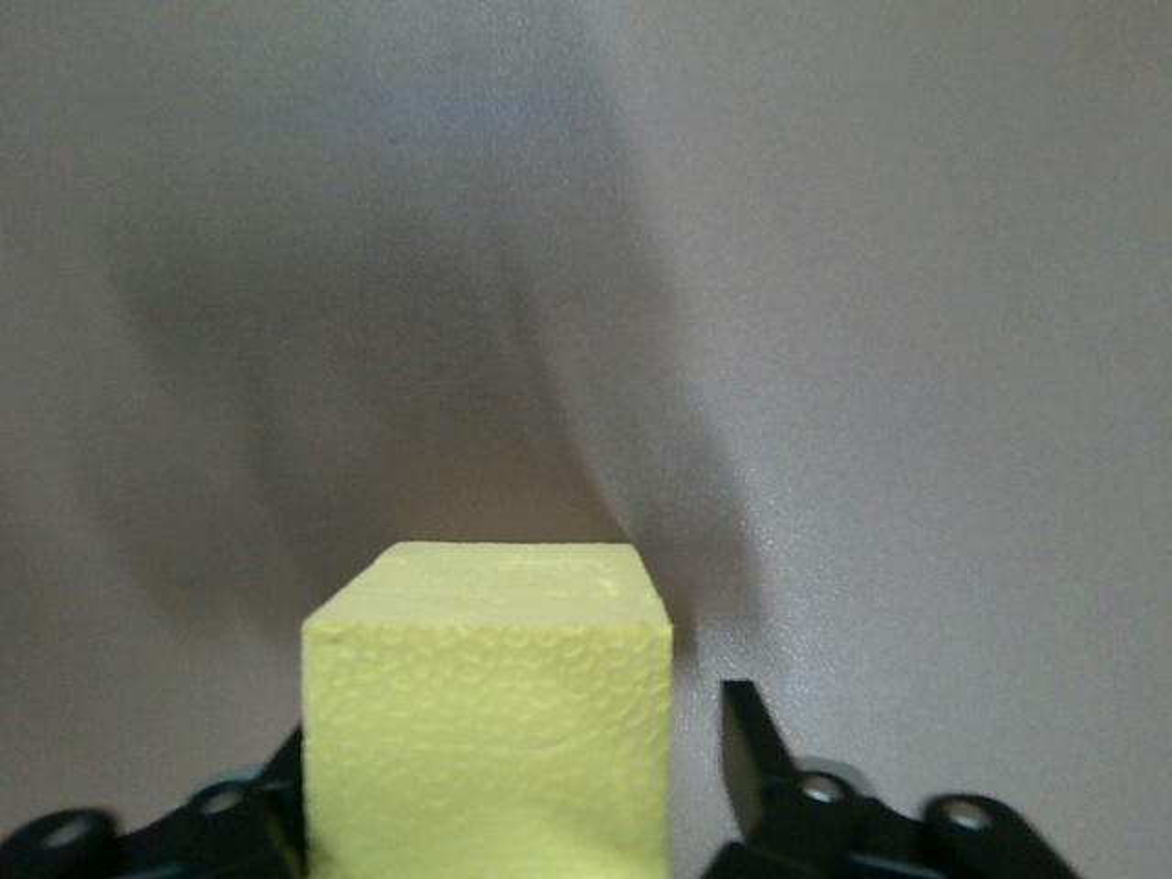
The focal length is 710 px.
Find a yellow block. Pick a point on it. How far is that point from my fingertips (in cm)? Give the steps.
Where the fingertips would meet: at (543, 700), depth ~ 16.4 cm
Yellow block: at (486, 715), depth ~ 10.4 cm
Ahead = object depth - fingertip depth = 10.4 - 16.4 = -6.0 cm
Right of the fingertips ~ -0.5 cm
Down from the fingertips ~ -1.9 cm
Distance = sqrt(ahead**2 + right**2 + down**2) = sqrt((-6.0)**2 + (-0.5)**2 + (-1.9)**2) = 6.3 cm
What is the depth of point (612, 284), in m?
0.17
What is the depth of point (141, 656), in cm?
17.1
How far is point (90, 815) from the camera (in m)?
0.10
